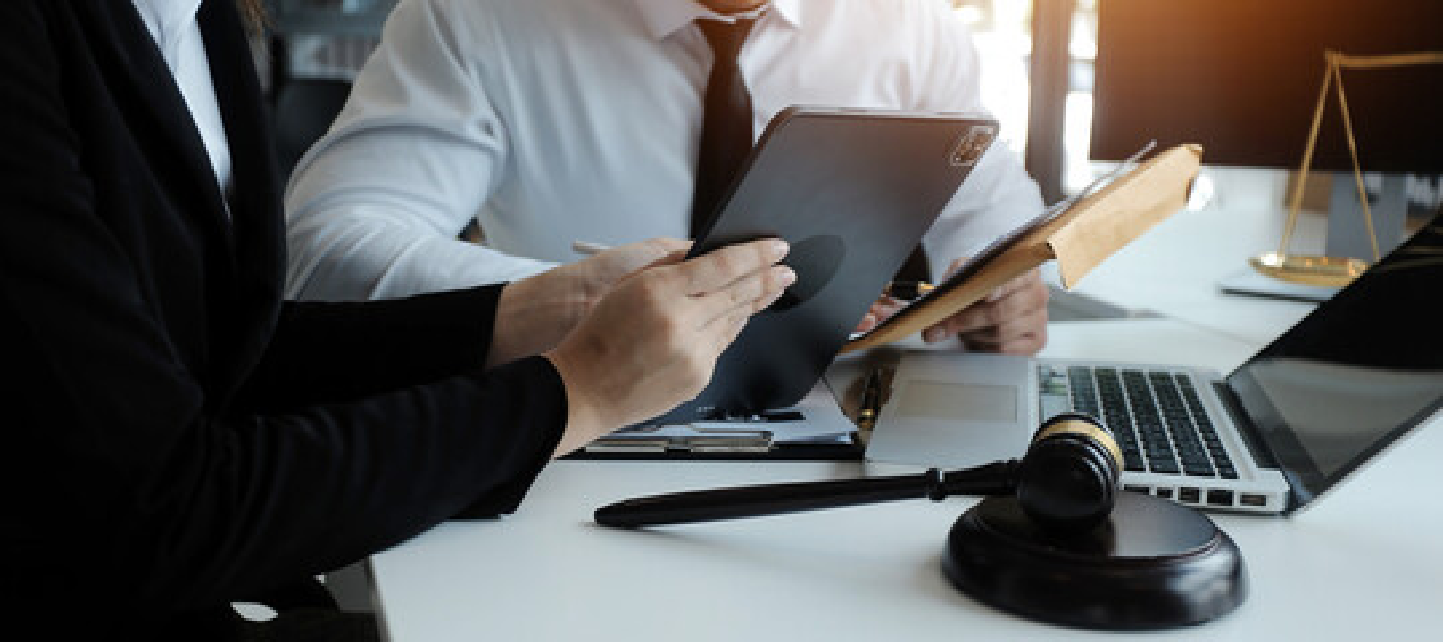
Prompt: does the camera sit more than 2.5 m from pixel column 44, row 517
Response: Nope.

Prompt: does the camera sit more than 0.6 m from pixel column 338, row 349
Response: Yep.

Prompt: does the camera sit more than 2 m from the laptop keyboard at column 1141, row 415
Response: Nope.

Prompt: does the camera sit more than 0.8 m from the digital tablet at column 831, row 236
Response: Yep.

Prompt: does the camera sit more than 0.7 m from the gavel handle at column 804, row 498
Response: Yep.

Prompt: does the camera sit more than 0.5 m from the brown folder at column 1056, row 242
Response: Yep.

